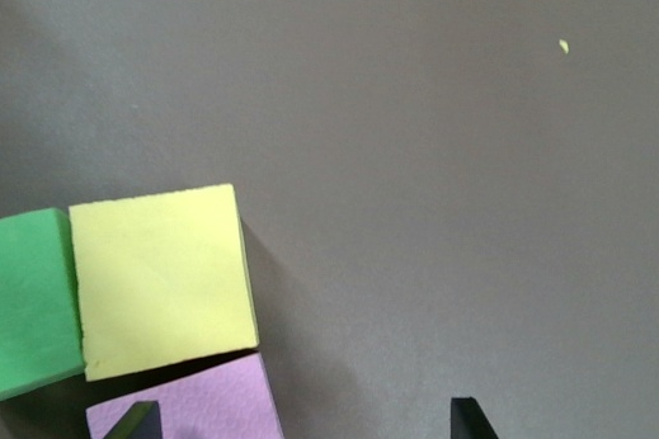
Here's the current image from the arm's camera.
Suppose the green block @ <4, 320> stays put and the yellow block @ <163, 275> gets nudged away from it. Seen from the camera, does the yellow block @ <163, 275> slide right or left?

Right

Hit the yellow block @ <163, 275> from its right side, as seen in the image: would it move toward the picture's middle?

No

